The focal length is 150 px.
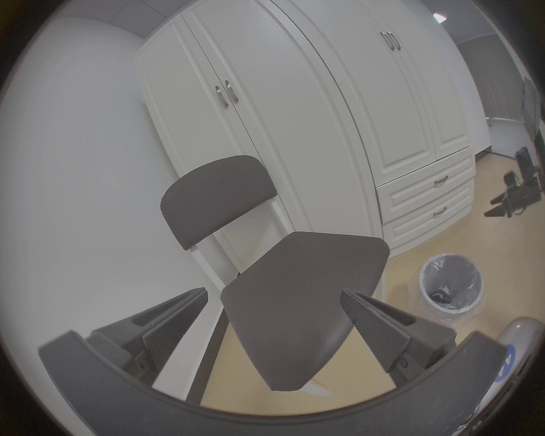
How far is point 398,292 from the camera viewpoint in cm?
49.8

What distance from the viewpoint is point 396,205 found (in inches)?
21.69

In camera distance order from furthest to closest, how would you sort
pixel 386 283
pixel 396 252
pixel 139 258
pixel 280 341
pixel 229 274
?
pixel 229 274
pixel 396 252
pixel 386 283
pixel 139 258
pixel 280 341

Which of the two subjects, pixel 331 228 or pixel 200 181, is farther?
pixel 331 228

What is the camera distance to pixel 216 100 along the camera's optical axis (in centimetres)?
48.3

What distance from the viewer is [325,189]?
58.1cm

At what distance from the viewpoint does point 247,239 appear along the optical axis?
0.717 metres

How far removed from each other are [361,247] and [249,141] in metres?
0.537

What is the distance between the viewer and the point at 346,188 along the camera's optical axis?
1.858 ft

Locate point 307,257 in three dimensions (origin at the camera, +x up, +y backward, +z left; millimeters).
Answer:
(-106, -396, -98)

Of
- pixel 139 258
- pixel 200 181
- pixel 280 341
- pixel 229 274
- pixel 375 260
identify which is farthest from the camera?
pixel 229 274

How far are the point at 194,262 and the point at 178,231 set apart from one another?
49.5 centimetres

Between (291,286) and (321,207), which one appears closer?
(291,286)

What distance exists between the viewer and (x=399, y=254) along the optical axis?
66.2 centimetres

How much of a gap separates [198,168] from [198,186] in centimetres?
6.2

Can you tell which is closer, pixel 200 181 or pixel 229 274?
pixel 200 181

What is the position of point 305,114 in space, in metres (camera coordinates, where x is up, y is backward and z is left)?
(0.394, -0.475, -0.127)

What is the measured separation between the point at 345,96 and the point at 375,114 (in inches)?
5.50

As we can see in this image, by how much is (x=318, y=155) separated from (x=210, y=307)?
0.961m

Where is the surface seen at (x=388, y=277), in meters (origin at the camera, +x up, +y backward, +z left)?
(-0.301, -0.594, -0.596)

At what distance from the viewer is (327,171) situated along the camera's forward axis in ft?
1.809

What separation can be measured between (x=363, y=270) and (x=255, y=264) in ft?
1.101

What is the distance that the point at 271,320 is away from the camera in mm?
257
